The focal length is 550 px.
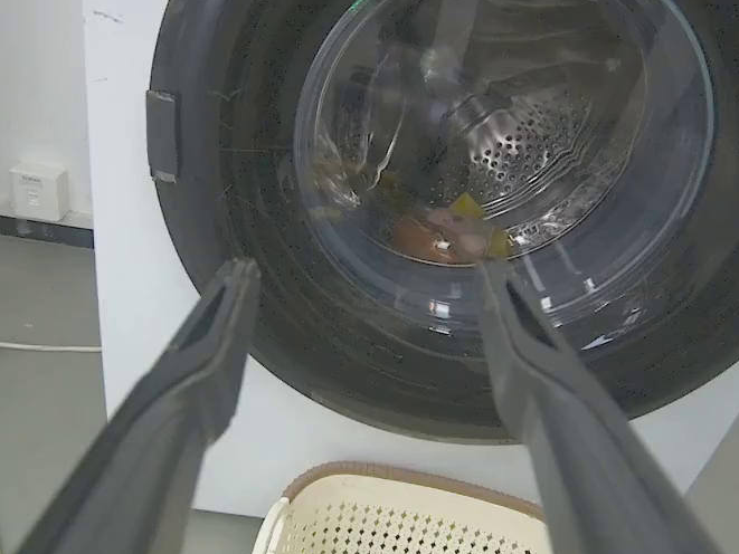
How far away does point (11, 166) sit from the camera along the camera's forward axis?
1023 millimetres

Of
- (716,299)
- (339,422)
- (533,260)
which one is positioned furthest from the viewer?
(339,422)

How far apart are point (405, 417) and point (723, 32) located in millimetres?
370

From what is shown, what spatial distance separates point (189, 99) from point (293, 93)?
0.072m

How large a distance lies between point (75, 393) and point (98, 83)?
54.5 cm

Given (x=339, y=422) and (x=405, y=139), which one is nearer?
(x=405, y=139)

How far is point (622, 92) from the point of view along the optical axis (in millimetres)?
396

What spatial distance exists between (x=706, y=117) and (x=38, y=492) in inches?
30.32

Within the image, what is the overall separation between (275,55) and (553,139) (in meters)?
0.224

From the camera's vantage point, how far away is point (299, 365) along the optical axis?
46.4 centimetres

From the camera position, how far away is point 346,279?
465 millimetres

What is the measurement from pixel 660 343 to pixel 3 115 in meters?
1.103

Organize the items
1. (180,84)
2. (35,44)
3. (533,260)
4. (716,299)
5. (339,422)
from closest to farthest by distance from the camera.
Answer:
(180,84) → (716,299) → (533,260) → (339,422) → (35,44)

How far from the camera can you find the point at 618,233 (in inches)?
18.00

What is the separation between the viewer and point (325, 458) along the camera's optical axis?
0.582 meters

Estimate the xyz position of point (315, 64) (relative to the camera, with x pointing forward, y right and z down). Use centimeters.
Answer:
(38.5, -3.9, -15.3)

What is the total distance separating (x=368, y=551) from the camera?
60.9 cm

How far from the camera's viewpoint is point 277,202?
419mm

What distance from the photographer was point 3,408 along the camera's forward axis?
74.4cm

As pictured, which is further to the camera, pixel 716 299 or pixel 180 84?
pixel 716 299

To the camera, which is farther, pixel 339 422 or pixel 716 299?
pixel 339 422

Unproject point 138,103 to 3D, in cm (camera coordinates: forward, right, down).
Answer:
(39.1, -16.9, -12.6)

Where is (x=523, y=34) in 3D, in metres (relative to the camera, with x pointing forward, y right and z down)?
(0.380, 0.110, -0.174)
